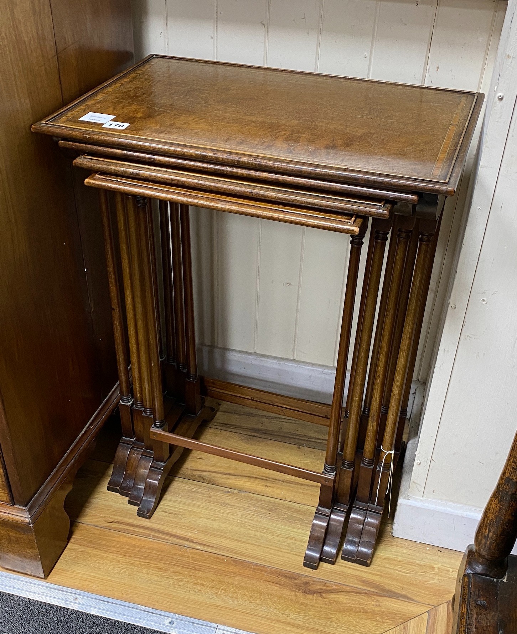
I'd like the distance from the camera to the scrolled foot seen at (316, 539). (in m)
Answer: 1.50
